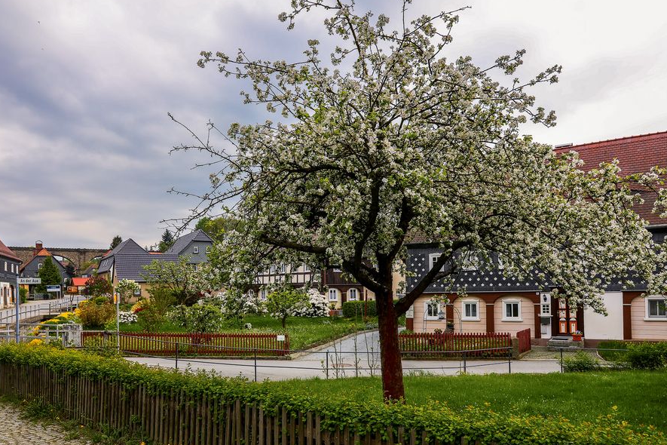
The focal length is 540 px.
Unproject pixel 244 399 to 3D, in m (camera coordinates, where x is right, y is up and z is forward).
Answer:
(-1.32, -2.62, 7.98)

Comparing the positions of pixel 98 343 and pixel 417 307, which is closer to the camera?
pixel 98 343

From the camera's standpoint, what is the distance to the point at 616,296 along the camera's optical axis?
2508 centimetres

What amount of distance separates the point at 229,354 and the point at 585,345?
1689 centimetres

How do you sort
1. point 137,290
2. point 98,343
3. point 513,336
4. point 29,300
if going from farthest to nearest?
1. point 29,300
2. point 137,290
3. point 513,336
4. point 98,343

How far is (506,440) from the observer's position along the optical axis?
222 inches

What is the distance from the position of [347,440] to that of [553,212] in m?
5.39

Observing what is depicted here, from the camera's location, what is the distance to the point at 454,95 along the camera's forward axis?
961cm

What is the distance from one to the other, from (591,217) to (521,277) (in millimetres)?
1805

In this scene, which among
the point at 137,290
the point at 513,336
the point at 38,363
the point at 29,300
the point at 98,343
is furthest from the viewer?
the point at 29,300

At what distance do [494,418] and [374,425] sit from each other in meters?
1.41

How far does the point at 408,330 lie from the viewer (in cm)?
3172

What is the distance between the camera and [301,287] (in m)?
11.2

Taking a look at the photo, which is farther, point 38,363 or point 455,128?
point 38,363

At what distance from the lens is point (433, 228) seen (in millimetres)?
9652

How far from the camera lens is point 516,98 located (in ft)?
32.0

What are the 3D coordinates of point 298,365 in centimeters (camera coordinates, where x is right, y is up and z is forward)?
(-147, -603, 2283)

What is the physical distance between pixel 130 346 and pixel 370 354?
40.3 feet

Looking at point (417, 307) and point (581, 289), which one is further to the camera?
point (417, 307)

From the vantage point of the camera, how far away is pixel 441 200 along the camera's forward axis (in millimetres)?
9309

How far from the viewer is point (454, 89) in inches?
380

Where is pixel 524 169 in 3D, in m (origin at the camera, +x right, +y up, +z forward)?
(3.40, 0.95, 9.77)

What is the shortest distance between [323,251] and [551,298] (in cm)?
2050
